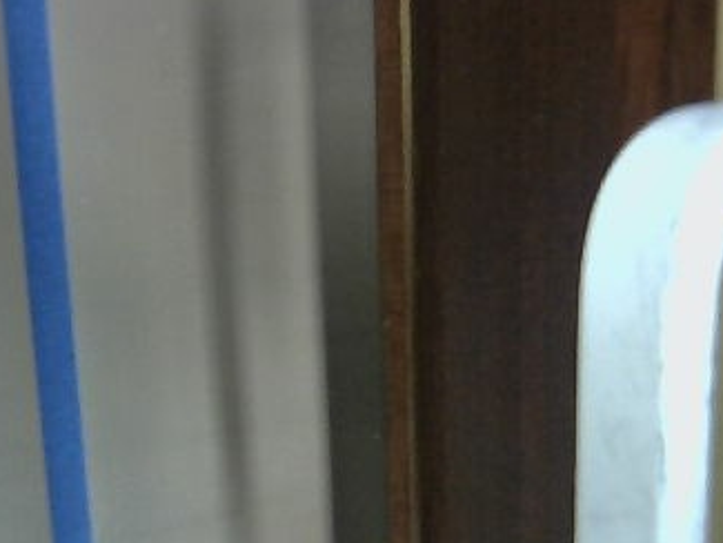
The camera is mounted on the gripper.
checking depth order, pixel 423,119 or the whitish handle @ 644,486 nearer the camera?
the whitish handle @ 644,486
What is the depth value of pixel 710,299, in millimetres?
126 mm
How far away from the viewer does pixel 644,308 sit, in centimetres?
12.5 cm
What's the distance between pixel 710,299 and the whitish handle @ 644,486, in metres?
0.023 m
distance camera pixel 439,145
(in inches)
10.2 in
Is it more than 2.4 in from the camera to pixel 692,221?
yes
